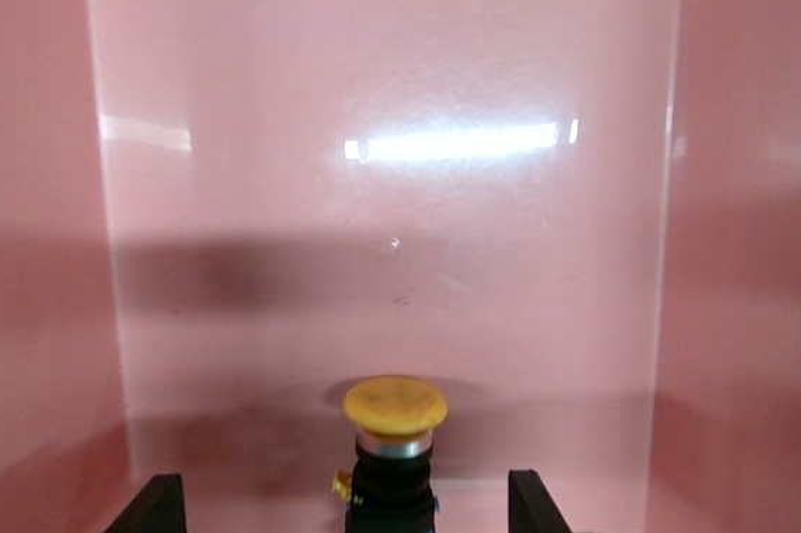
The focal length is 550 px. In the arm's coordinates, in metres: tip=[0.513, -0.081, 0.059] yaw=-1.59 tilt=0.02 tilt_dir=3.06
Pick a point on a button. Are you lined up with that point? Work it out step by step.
Button: pixel (394, 489)
Where the gripper would land: (353, 434)
Gap right in the image ~ 0.014 m
Gap up in the image ~ -0.021 m
Image right, in the arm's axes = (cos(yaw), sin(yaw)) = (cos(-1.59), sin(-1.59)) = (-0.019, -1.000)
Image up, in the arm's axes = (-sin(yaw), cos(yaw)) = (1.000, -0.019)
Move = gap right * image right + gap up * image up = 0.014 * (-0.019, -1.000) + (-0.021) * (1.000, -0.019) = (-0.021, -0.014) m
Target = tip + move = (0.513, -0.081) + (-0.021, -0.014) = (0.492, -0.095) m
Length of the move = sqrt((-0.021)**2 + (-0.014)**2) = 0.025 m
Lined up (within 0.02 m)? 0.025 >= 0.02, so no
